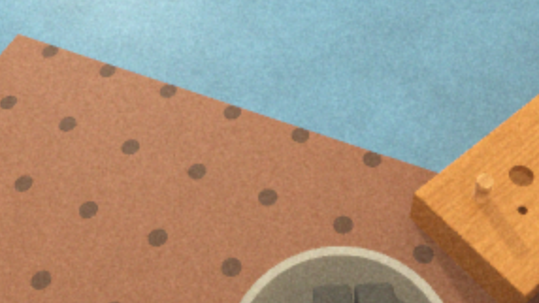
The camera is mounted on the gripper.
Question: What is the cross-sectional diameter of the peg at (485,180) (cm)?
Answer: 0.7

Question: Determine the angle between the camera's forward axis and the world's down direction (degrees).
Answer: 33

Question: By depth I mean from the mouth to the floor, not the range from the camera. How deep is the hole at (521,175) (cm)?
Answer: 0.5

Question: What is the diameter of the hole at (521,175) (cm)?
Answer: 1.1

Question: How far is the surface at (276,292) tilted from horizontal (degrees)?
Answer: 82

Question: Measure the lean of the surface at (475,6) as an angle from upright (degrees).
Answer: 90

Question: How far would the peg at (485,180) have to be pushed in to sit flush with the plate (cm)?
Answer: 1.4

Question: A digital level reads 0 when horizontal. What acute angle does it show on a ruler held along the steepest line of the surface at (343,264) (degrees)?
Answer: 82

